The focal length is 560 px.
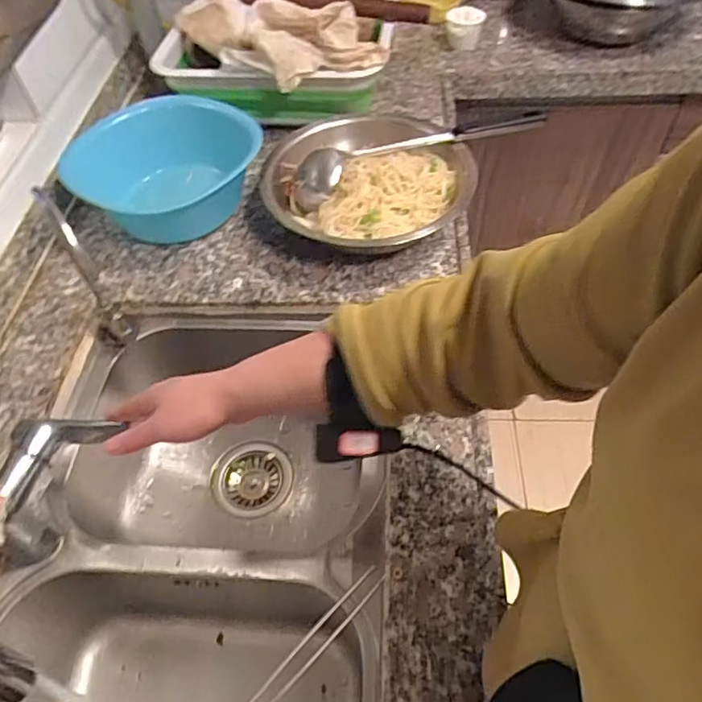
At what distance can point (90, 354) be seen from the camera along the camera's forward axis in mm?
724

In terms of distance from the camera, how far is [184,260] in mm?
777

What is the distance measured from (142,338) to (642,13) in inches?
43.13

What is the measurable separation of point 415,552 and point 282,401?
0.637 ft

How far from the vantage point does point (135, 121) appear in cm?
84.7

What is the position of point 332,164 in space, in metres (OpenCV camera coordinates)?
(-0.025, -0.251, 0.758)

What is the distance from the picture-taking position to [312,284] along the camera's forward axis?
28.93 inches

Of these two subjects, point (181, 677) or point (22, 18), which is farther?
point (22, 18)

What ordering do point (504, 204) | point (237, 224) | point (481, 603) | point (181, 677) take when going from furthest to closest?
point (504, 204) → point (237, 224) → point (181, 677) → point (481, 603)

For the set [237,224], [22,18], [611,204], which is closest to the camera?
[611,204]

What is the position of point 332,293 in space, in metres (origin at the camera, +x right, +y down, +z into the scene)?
(-0.024, -0.074, 0.724)

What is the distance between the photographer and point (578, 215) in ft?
4.271

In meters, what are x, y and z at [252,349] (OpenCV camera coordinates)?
(-0.133, -0.002, 0.763)

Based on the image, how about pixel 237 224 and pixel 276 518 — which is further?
pixel 237 224

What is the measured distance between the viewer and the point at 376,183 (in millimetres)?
738

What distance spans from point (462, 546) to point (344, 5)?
0.767 meters

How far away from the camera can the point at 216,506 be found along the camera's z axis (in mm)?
767

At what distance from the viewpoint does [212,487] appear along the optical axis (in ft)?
2.572

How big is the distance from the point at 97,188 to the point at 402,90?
56.9cm

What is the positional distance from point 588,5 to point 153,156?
36.61 inches

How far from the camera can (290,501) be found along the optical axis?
761mm

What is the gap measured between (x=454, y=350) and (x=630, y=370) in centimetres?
14.4

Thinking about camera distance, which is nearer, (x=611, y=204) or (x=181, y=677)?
(x=611, y=204)
